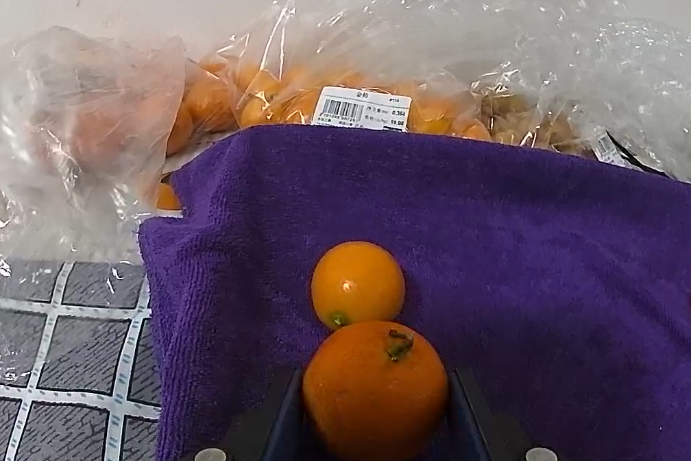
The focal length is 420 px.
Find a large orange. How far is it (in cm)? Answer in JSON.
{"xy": [375, 390], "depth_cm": 10.1}
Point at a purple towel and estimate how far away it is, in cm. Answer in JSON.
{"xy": [554, 273], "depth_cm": 19.6}
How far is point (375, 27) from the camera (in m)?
0.257
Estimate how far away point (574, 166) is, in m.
0.219
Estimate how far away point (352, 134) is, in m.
0.199
